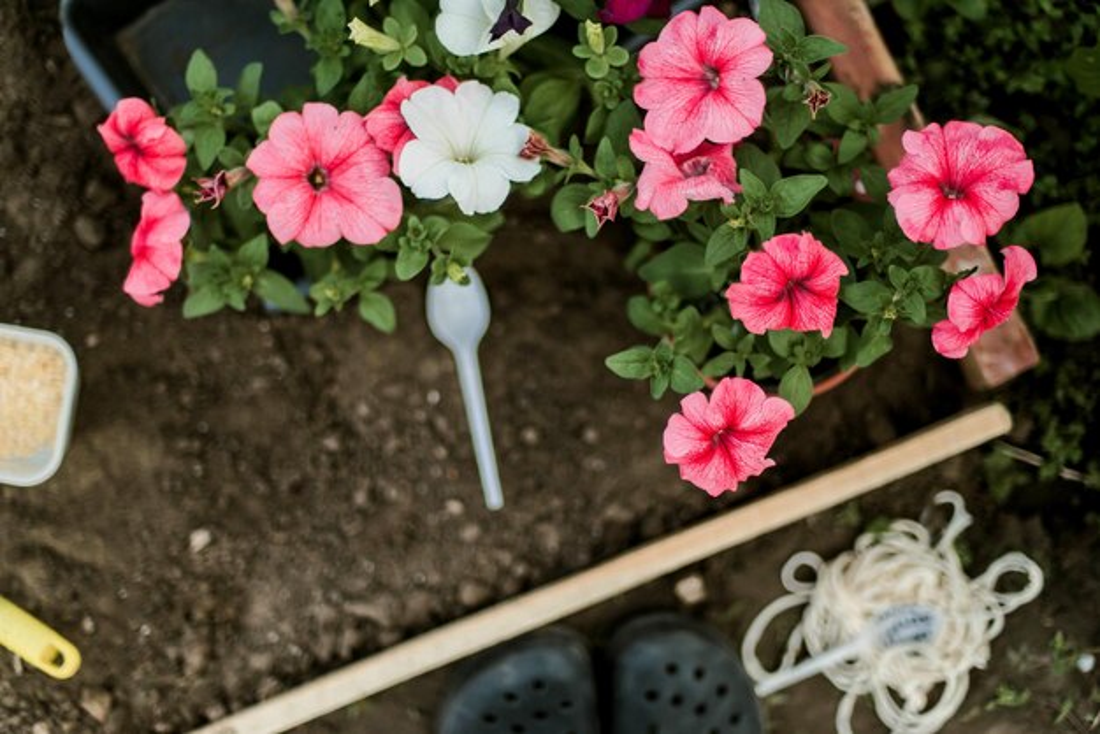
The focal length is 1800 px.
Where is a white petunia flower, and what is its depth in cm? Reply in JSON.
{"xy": [464, 146], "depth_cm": 90.8}
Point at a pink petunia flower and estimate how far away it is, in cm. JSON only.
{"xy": [324, 179], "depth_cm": 91.4}
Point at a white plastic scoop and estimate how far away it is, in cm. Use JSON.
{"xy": [463, 343], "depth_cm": 114.2}
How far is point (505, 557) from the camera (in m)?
1.182
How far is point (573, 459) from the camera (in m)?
1.185
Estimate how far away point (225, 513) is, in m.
1.173
